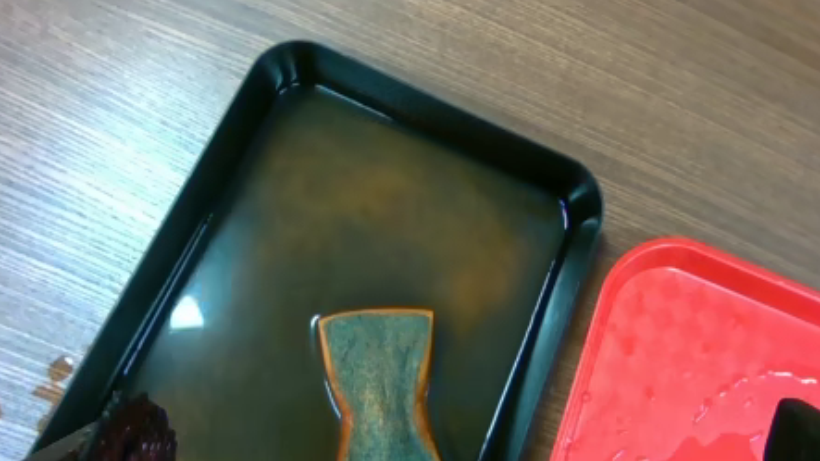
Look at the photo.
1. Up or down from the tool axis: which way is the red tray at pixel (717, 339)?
down
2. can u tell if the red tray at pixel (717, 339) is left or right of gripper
right
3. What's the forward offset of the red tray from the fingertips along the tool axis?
approximately 0.207 metres
